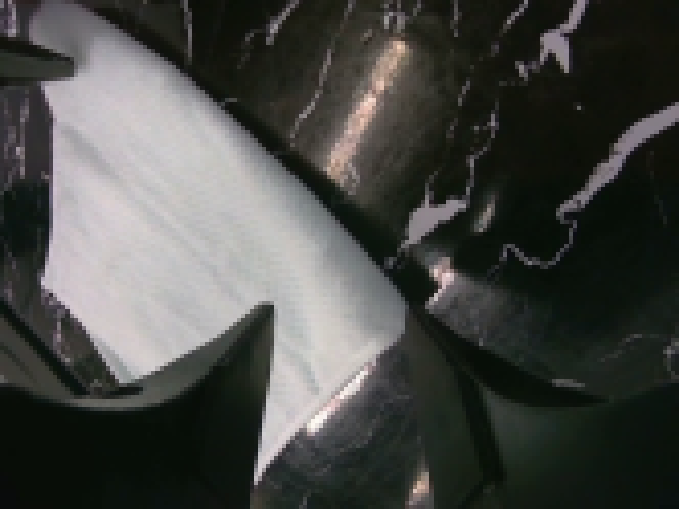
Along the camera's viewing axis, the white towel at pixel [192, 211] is 22 centimeters out.
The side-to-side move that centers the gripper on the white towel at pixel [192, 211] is 8 centimeters left.
